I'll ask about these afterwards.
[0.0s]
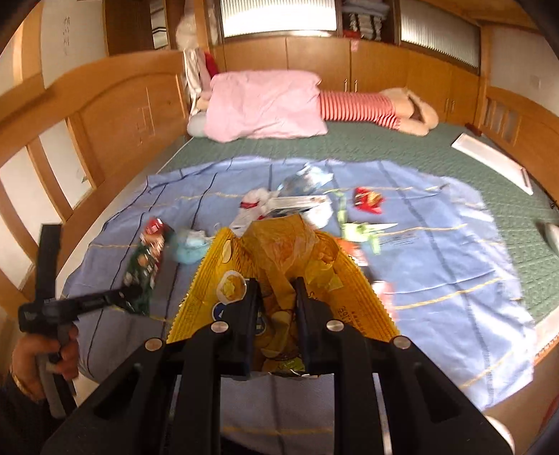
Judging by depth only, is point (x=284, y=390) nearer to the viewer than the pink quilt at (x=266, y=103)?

yes

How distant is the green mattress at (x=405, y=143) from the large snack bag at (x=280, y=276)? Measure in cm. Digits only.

90.0

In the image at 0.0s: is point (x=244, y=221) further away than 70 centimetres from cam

no

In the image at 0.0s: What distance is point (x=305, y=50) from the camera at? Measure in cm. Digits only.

99.3

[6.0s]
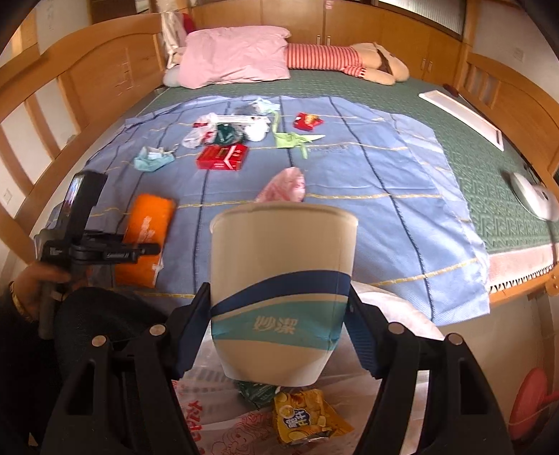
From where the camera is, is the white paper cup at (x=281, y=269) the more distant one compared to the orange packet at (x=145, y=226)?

no

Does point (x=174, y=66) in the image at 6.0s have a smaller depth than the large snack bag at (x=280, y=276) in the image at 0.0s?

no

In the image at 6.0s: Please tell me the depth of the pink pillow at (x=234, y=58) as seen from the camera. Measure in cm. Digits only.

72.7

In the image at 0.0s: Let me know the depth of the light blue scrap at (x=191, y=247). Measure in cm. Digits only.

36.8

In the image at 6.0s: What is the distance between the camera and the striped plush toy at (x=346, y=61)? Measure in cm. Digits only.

84.0

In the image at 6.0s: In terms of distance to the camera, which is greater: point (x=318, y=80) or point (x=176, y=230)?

point (x=318, y=80)

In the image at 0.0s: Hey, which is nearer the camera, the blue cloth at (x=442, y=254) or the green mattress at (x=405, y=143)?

blue cloth

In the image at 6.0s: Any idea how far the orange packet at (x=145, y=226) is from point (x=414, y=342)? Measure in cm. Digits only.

33.4

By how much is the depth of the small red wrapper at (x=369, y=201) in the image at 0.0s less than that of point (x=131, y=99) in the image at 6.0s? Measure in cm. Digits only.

21.0

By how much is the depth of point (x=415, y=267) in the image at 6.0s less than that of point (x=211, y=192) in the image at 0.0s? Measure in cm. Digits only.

25.6

